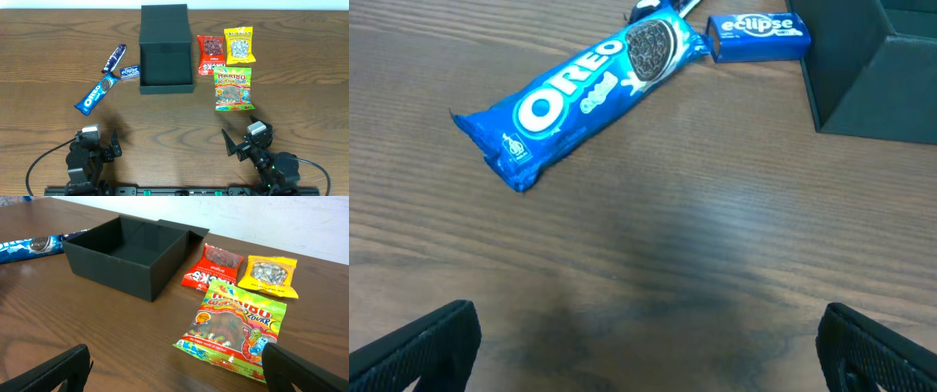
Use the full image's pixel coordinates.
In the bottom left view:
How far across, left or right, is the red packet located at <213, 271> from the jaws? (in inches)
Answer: 3.4 in to the right or so.
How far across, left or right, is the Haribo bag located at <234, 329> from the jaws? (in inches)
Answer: 3.7 in to the right or so.
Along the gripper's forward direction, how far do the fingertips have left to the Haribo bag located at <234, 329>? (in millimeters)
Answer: About 155 mm along the axis.
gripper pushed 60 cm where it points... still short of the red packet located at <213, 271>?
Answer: No.
